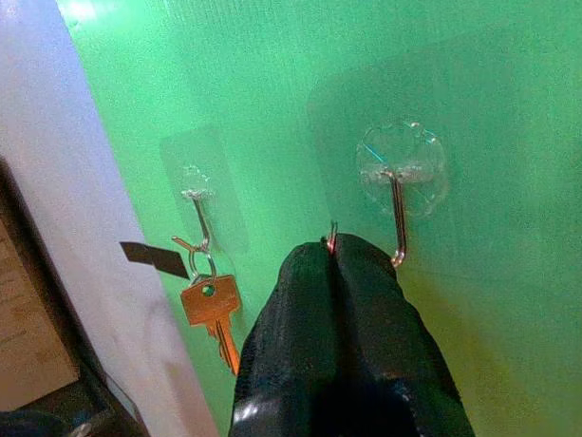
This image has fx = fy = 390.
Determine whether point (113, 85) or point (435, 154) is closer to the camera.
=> Point (435, 154)
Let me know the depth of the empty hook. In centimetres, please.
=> 10 cm
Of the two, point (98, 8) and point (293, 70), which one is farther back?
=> Point (98, 8)
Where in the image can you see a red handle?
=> Not found
